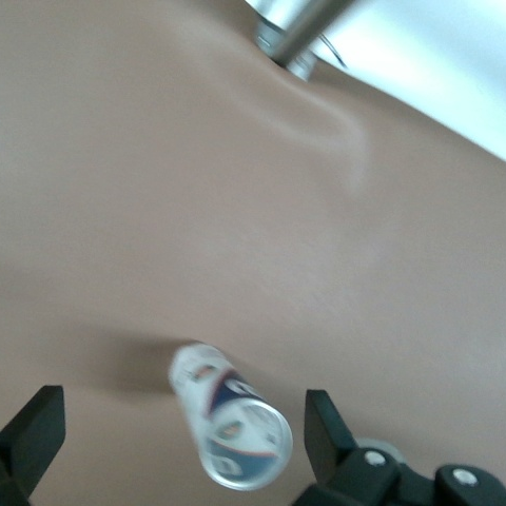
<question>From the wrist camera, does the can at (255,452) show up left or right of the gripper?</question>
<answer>right</answer>
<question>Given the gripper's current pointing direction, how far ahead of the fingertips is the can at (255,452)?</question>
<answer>about 164 mm</answer>
